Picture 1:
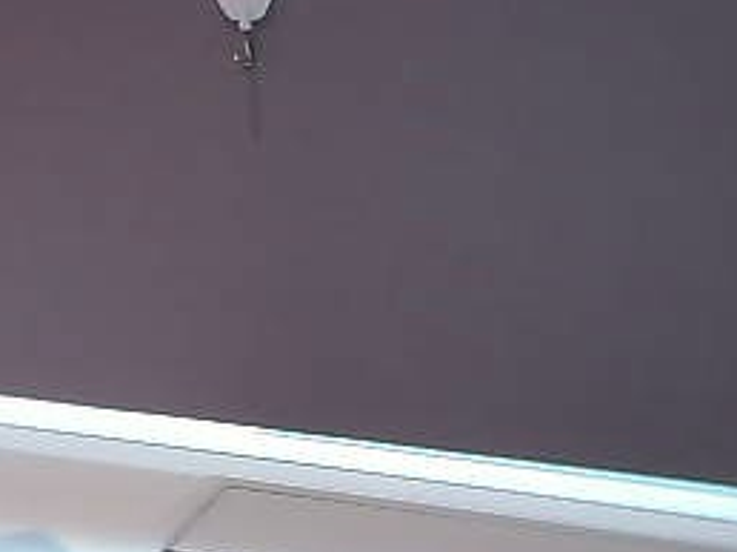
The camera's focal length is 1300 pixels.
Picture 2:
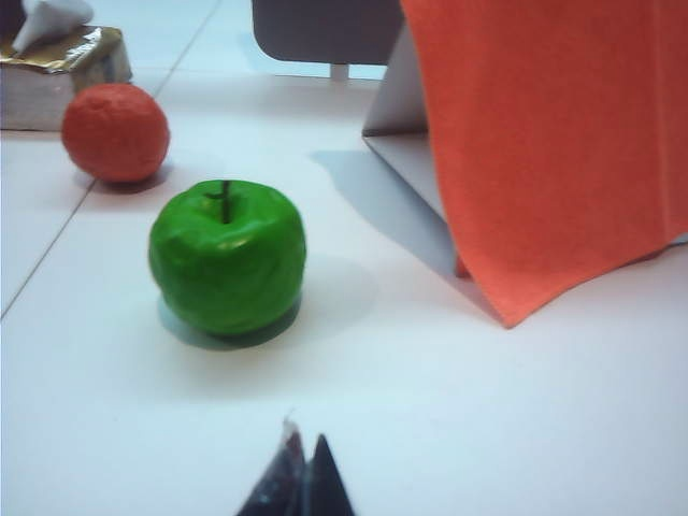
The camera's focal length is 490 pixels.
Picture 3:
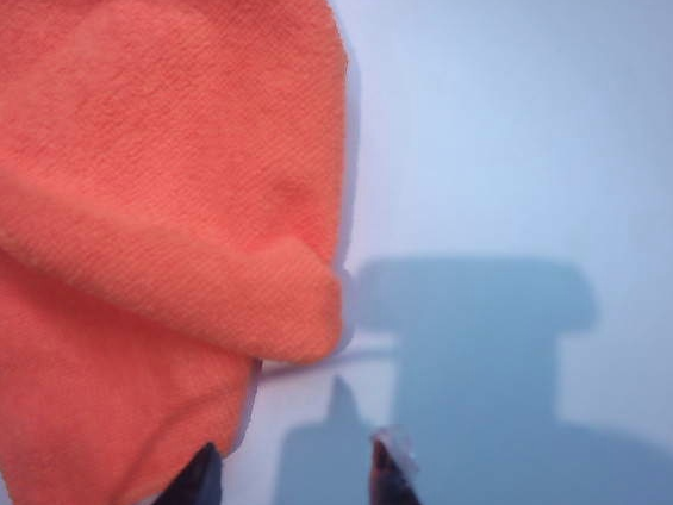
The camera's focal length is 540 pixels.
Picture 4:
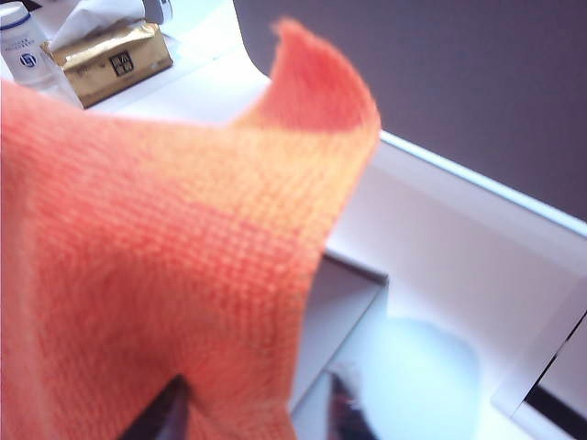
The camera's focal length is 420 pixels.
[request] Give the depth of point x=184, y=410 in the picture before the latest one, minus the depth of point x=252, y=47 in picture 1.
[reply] -47.0 cm
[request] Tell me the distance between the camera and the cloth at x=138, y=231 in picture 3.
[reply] 15.6 cm
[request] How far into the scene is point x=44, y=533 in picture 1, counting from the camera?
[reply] 61.0 cm
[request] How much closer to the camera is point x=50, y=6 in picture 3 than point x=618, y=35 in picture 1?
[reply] 42.3 cm
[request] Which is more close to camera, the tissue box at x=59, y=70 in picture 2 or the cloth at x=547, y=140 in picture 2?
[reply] the cloth
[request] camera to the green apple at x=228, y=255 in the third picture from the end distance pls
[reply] 22.7 cm
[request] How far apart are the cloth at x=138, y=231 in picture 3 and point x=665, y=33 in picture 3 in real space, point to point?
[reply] 19.9 cm
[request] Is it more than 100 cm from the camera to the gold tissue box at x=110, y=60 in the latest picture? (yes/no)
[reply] no
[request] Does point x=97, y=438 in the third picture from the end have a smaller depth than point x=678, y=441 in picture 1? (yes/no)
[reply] yes
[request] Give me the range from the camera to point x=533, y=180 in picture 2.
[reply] 29.3 cm
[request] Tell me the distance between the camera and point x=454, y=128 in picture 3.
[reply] 19.7 cm
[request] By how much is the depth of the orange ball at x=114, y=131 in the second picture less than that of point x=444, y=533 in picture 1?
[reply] 28.4 cm
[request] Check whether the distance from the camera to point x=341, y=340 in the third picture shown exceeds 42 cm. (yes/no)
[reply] no
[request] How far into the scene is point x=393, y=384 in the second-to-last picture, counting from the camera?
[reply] 18.6 cm
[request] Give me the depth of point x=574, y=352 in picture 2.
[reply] 27.1 cm
